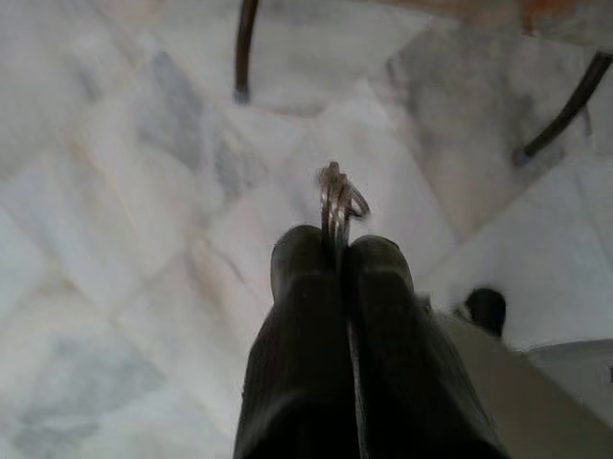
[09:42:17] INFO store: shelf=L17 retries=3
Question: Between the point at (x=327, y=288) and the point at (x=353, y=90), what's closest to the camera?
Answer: the point at (x=327, y=288)

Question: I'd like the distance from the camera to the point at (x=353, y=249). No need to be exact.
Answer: 87 millimetres

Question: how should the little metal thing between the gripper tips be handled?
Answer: keep a steady, gentle grip on it so it doesn't slip out and drop.

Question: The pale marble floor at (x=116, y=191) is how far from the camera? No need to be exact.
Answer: 623 millimetres

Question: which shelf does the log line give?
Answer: the log line gives shelf L17.

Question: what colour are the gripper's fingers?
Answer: dark, almost black

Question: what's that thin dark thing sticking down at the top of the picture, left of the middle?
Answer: it looks like a thin, dark leg, probably from a piece of furniture.

